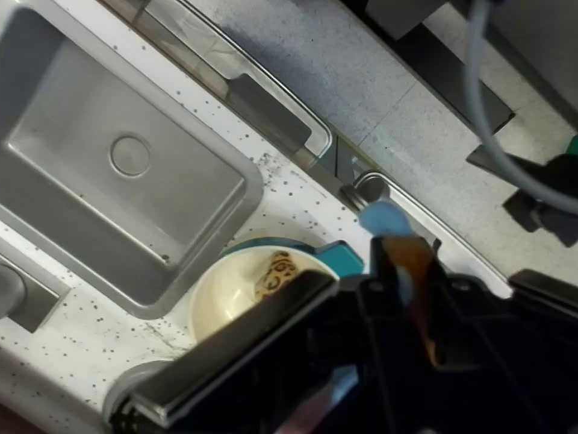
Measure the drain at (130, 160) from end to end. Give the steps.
Actual size: about 4.1 cm
Edge pixels: (130, 135), (130, 176)
Size in pixels = 176 - 135 = 41 px
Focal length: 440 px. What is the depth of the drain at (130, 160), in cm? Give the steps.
Distance from the camera = focal length * actual size / size in pixels = 440 * 4.1 / 41 = 44.0 cm
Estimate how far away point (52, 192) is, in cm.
44.2
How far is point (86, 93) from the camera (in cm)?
42.9
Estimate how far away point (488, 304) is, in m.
0.119
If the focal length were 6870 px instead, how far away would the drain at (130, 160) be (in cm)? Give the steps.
Distance from the camera = focal length * actual size / size in pixels = 6870 * 4.1 / 41 = 687.0 cm
